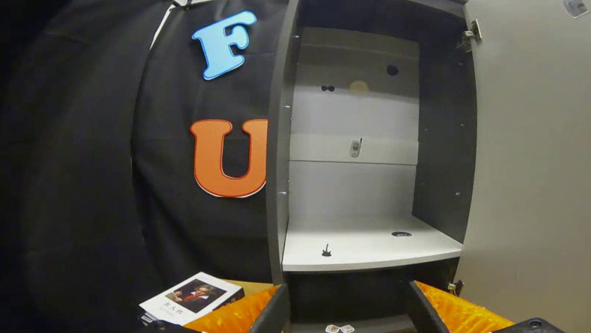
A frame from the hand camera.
From where this photo was taken, how far away is the cabinet at x=357, y=135? Answer in a sentence.
=> The depth is 50.3 cm.
Please tell me the depth of the pale shelf at x=369, y=248 as seen from the camera. Tell me briefly.
=> About 34.7 cm from the camera.
From the camera, how far is the point at x=393, y=139? Answer in a sentence.
=> Its depth is about 50.1 cm.
Which is nearer to the camera, would you say: the point at x=496, y=212 or the point at x=305, y=193? Answer in a sentence.
=> The nearer one is the point at x=496, y=212.
How far into the scene is the point at x=387, y=241, counting from the camera? Tell me briefly.
=> Looks like 36.7 cm.
Compare the depth of the point at x=417, y=171 and the point at x=149, y=171; which is closer to the camera? Tell me briefly.
=> Should be the point at x=417, y=171.
If you measured straight from the pale shelf at x=369, y=248 to the cabinet at x=357, y=135 with a ruler, what would you get? Answer in a sentence.
=> The distance is about 27.5 cm.
